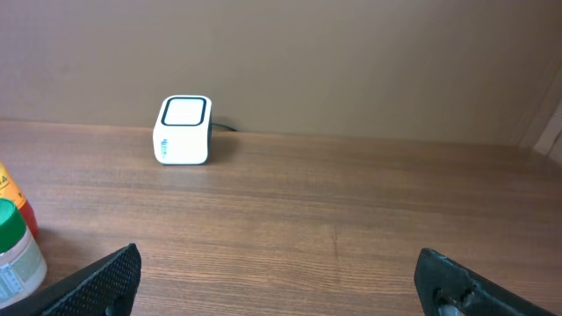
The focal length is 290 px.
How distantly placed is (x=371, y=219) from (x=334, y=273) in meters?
0.115

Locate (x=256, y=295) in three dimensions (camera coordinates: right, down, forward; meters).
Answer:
(-0.021, 0.135, 0.277)

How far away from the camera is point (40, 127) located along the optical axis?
610 mm

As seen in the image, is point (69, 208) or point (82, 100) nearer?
point (69, 208)

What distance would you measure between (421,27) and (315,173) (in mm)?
338

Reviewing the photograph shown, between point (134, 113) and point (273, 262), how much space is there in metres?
0.489

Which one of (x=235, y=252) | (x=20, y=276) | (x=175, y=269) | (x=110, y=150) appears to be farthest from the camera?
(x=110, y=150)

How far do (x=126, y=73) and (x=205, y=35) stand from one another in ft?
0.617

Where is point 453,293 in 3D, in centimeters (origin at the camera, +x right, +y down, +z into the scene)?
(4.7, 3.6, 7.5)

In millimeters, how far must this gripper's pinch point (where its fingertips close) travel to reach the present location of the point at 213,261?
242

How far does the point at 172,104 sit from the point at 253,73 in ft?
0.559

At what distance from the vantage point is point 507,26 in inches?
20.43

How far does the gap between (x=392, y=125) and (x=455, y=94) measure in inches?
5.38

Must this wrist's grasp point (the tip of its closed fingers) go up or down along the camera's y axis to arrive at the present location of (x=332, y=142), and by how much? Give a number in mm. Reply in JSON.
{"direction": "up", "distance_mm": 65}

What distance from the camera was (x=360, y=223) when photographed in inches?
14.91

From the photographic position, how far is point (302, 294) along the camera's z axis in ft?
0.921

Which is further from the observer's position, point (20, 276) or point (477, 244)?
point (477, 244)

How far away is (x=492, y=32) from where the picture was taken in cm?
52.5

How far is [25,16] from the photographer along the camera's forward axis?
0.537m

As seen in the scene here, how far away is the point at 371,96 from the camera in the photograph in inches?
23.27

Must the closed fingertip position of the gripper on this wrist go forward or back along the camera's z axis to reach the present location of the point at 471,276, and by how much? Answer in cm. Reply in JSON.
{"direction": "back", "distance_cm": 2.4}

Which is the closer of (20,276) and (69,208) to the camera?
(20,276)

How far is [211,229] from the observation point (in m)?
0.356

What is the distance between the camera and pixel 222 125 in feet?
2.078

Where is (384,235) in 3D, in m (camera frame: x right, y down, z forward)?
(0.134, 0.100, 0.360)

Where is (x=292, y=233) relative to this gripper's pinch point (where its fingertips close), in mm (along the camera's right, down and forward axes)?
(18, 61, 263)

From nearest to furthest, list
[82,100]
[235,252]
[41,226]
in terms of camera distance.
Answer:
[235,252] → [41,226] → [82,100]
